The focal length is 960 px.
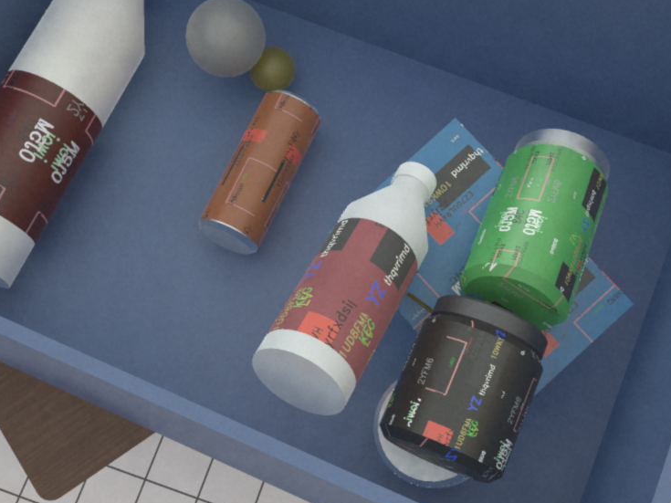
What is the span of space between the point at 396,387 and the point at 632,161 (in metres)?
0.34

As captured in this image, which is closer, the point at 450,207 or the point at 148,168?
the point at 450,207

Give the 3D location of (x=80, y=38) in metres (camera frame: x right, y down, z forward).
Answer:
(-0.207, -0.173, 0.779)

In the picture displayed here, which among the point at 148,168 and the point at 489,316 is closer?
the point at 489,316

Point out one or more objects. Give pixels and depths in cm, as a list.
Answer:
- jar [539,227]: 63.4 cm
- can [260,172]: 77.0 cm
- ball [225,36]: 77.7 cm

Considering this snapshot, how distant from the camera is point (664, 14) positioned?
0.67 m

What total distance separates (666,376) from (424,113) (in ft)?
1.11

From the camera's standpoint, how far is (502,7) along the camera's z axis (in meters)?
0.74

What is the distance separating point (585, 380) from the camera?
2.484 feet

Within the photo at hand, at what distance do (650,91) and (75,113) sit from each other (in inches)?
18.08

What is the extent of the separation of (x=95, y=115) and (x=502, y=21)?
13.34 inches

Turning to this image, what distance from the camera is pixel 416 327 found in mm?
686

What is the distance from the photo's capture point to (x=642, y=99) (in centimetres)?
77.1

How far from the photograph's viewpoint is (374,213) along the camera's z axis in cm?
62.4

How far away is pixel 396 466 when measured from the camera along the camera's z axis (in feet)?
2.25

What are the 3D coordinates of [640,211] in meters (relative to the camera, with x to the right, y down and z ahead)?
(0.257, -0.034, 0.805)

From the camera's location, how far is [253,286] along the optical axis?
2.598 feet

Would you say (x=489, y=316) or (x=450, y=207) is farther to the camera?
(x=450, y=207)
